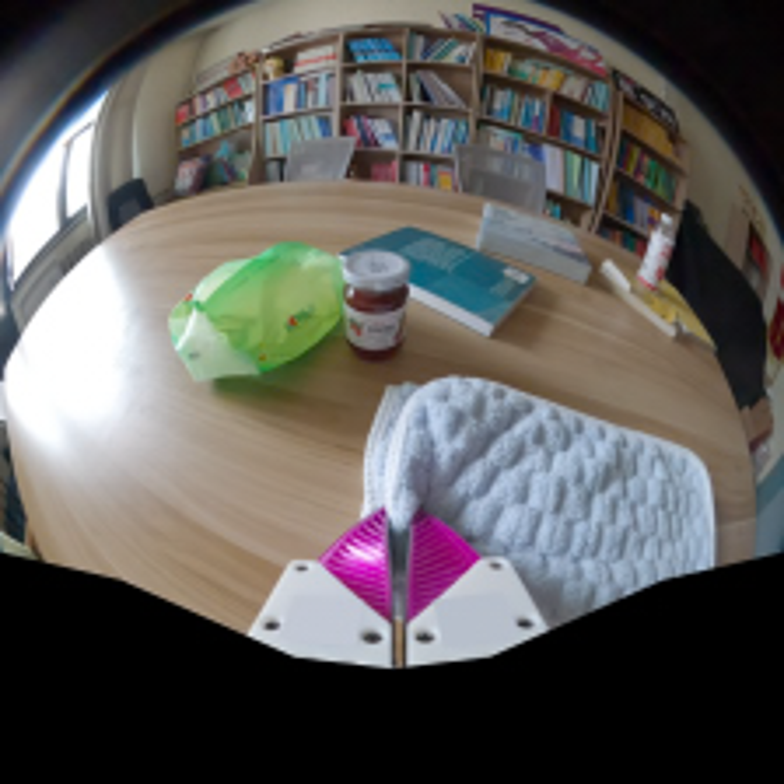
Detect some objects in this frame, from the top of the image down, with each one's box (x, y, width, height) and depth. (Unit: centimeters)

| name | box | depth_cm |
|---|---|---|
| gray chair | [284, 136, 73, 46] | 141.8 |
| gray chair | [455, 144, 91, 70] | 98.5 |
| teal book | [343, 228, 193, 108] | 36.1 |
| green plastic bag | [168, 242, 175, 140] | 25.2 |
| glass jam jar | [340, 248, 70, 112] | 23.3 |

